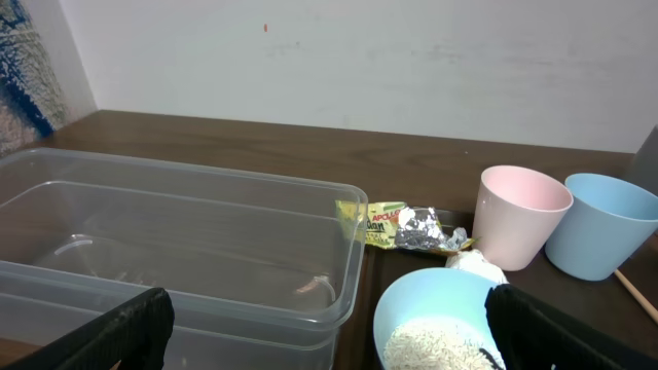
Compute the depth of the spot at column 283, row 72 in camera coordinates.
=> 58.2 centimetres
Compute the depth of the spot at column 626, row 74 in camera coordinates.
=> 51.0 centimetres
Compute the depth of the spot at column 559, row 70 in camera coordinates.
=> 51.9 centimetres
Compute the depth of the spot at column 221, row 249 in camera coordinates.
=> 33.1 centimetres
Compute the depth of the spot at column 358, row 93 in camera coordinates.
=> 58.4 centimetres
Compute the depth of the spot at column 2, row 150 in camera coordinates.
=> 51.4 centimetres
